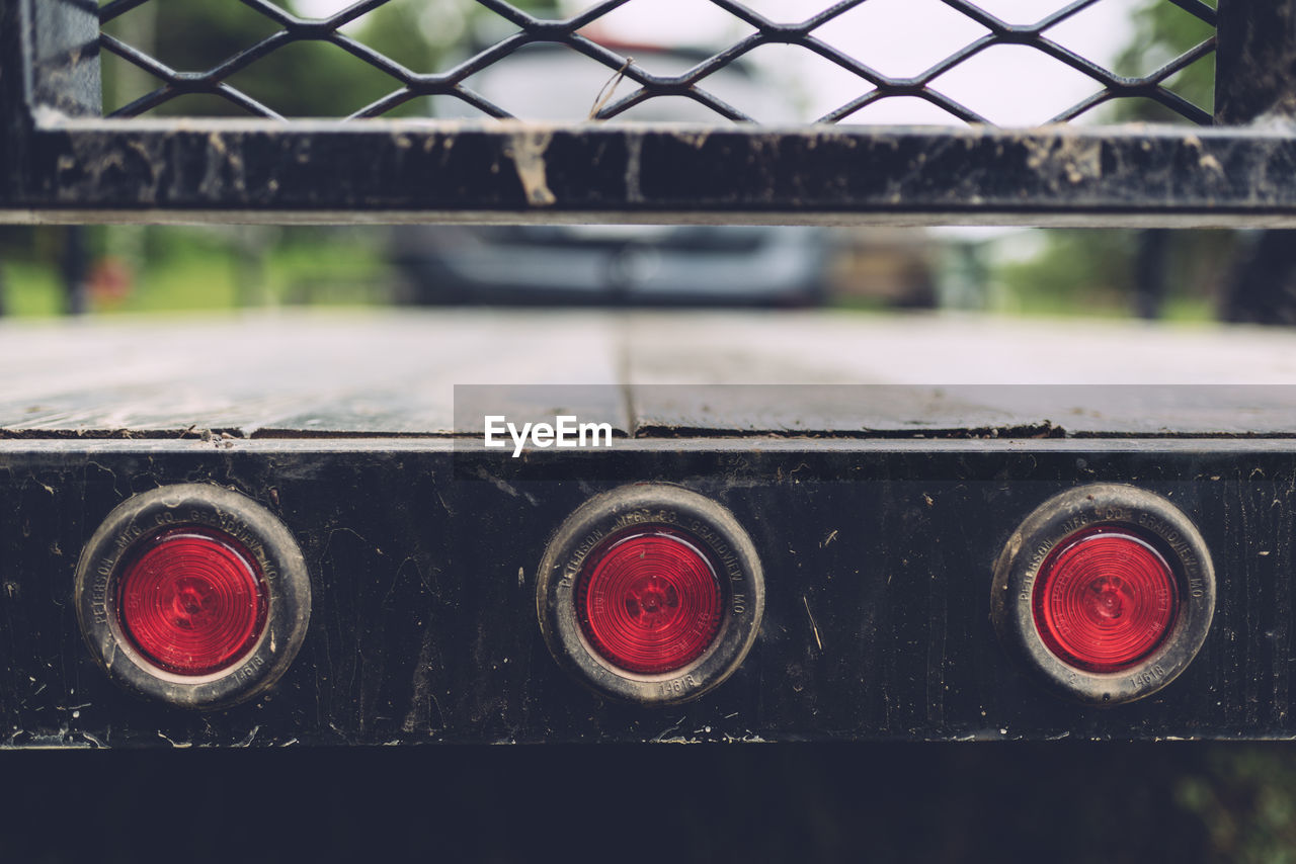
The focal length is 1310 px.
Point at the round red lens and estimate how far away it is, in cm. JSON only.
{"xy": [192, 600], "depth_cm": 43.0}
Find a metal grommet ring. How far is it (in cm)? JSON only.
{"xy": [214, 522], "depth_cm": 42.5}
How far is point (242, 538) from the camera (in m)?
0.427
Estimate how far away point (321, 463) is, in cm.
43.3
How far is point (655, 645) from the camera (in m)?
0.438
